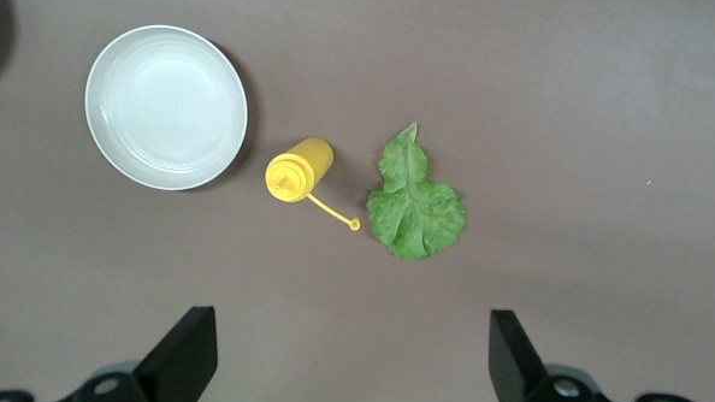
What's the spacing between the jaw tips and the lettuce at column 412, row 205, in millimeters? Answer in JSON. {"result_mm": 413}
